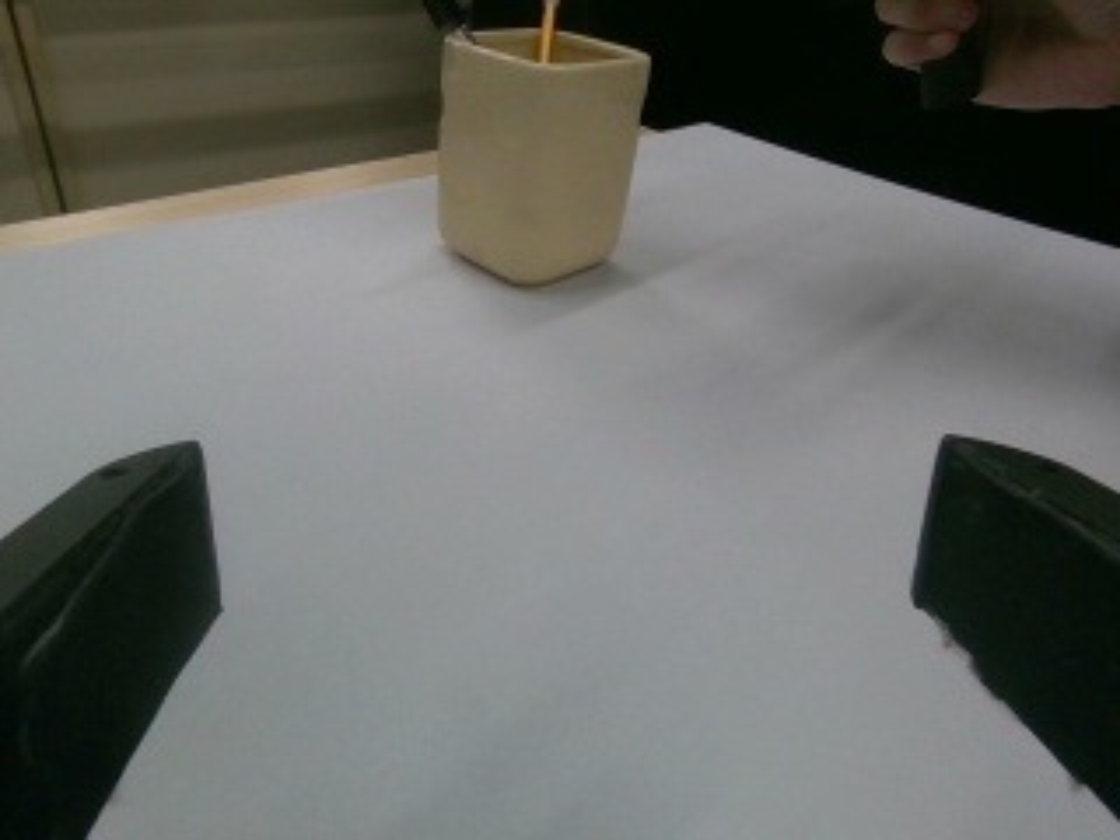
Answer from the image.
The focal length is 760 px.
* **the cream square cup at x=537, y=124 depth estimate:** 0.346m
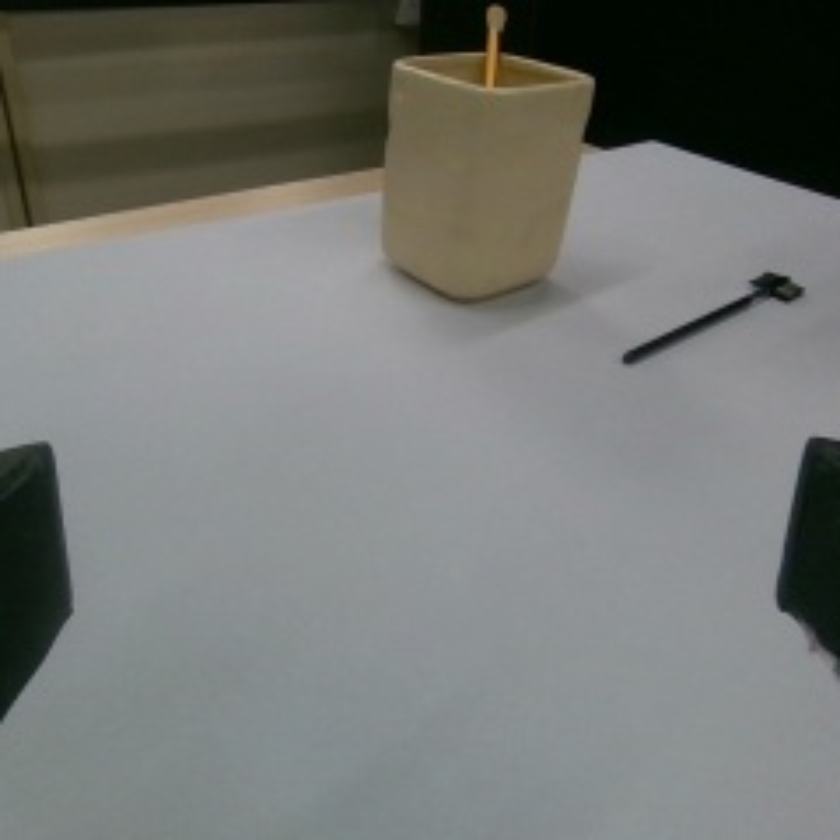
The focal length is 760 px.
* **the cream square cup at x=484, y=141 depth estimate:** 0.357m
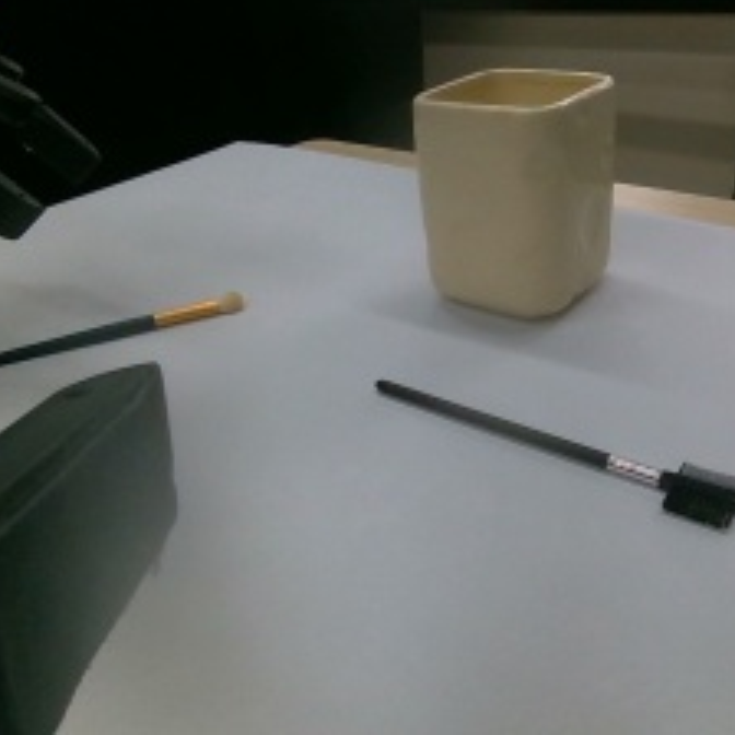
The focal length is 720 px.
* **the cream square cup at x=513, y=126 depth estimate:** 0.314m
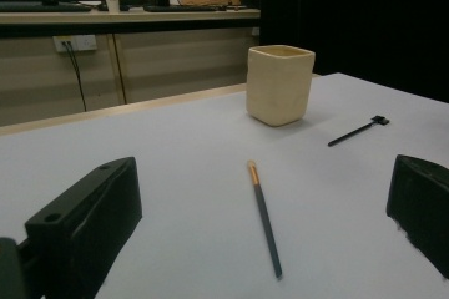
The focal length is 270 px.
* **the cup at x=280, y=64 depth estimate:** 0.378m
